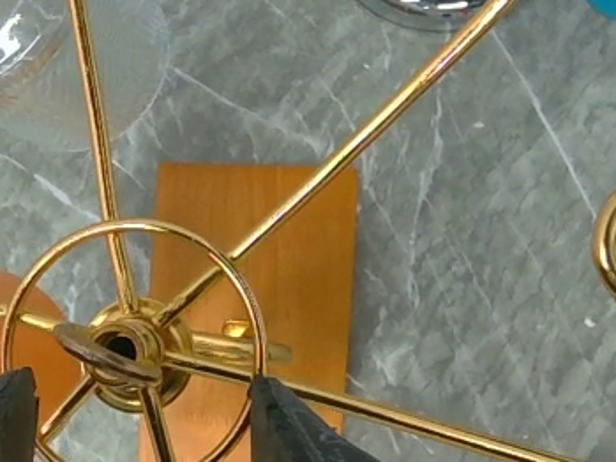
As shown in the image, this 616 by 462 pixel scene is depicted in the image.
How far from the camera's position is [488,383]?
464mm

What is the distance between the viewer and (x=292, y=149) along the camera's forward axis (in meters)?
0.484

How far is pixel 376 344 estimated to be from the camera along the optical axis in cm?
46.7

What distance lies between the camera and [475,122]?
483mm

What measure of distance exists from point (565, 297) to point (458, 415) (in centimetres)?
9.2

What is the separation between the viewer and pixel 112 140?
1.555ft

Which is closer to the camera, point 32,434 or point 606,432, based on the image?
point 32,434

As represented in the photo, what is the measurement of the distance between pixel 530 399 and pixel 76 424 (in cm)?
27.4

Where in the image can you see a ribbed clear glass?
[25,30]

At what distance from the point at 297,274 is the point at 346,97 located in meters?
0.115

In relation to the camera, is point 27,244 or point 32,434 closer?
point 32,434

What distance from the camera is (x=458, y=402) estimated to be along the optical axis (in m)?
0.463

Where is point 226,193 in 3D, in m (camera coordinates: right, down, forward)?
(-0.050, -0.022, 0.461)

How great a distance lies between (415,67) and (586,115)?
0.101 metres

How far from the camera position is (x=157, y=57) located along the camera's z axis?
19.29 inches

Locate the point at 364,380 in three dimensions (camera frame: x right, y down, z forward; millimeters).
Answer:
(32, 90, 465)

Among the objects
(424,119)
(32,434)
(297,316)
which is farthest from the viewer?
(424,119)

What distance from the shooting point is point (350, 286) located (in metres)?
0.454
